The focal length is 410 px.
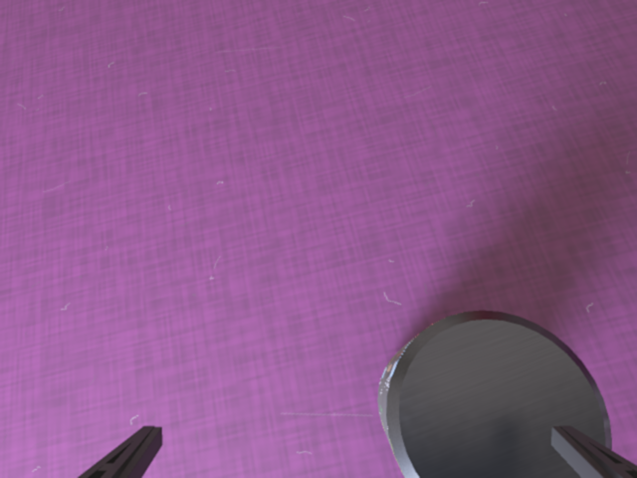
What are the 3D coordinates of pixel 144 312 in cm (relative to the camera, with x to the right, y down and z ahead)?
(-11.9, 5.0, 27.8)

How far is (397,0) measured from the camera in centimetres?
34.4

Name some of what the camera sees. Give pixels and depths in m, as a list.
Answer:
- can (487,399): 0.139 m

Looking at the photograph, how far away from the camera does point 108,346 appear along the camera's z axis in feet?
0.90

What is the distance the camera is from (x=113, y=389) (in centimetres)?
26.3

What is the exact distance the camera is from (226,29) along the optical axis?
1.161 ft

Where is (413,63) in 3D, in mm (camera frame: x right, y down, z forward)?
(75, -138, 321)

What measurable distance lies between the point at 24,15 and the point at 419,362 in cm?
47.3

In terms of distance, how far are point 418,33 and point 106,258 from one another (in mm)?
298

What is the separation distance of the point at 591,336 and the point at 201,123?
30.7 centimetres

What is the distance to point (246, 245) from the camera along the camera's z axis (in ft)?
0.94

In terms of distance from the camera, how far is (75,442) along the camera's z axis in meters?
0.26

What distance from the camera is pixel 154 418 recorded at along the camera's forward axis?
25.4 centimetres

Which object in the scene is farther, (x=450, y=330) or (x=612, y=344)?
(x=612, y=344)

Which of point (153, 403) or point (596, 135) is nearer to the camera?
point (153, 403)

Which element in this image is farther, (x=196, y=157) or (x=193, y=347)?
(x=196, y=157)

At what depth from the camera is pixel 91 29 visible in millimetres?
371

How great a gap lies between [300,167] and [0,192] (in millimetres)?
240
